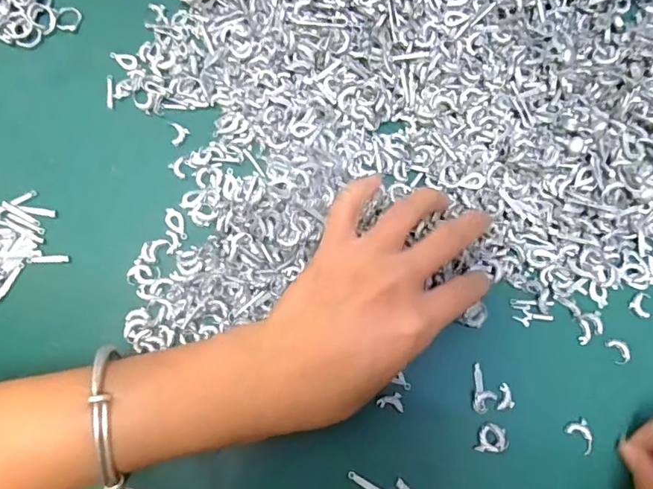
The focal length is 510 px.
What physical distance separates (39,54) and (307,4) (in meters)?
0.175

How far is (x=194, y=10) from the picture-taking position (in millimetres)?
331

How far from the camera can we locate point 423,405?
0.279 m

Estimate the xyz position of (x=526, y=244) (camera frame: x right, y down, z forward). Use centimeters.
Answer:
(11.7, 0.0, 29.9)

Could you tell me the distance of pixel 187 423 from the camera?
8.88 inches

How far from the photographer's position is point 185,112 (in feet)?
1.054

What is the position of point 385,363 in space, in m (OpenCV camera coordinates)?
(0.025, 0.052, 0.224)

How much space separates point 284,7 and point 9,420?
26.6 cm

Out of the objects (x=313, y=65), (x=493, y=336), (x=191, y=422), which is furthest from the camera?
(x=313, y=65)

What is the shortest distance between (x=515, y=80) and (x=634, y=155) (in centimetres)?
8.1

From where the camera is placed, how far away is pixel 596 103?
1.006ft

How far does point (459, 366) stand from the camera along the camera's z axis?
28.4 centimetres

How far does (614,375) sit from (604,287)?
0.049m

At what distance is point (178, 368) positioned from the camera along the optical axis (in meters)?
0.230

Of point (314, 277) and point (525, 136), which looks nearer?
point (314, 277)

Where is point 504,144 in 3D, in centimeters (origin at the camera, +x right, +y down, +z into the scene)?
(10.4, -5.9, 30.0)

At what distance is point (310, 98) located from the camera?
0.315 metres

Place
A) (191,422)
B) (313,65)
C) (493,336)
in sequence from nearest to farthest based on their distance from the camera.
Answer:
(191,422)
(493,336)
(313,65)

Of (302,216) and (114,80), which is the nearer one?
(302,216)

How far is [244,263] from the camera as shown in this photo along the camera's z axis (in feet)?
0.956

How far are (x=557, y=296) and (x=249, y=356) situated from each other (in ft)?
0.588

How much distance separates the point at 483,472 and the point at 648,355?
0.113 meters

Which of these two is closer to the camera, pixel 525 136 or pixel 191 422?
pixel 191 422
